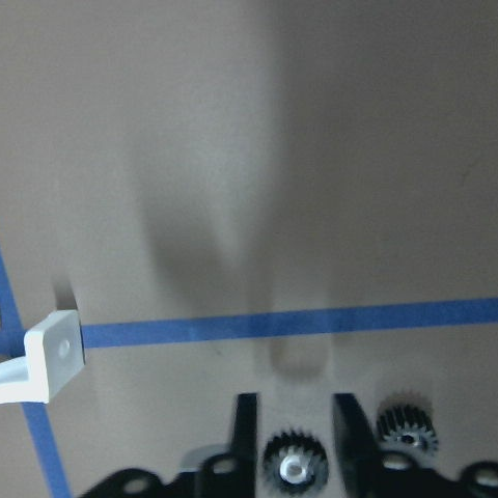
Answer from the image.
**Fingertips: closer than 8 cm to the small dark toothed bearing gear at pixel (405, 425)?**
yes

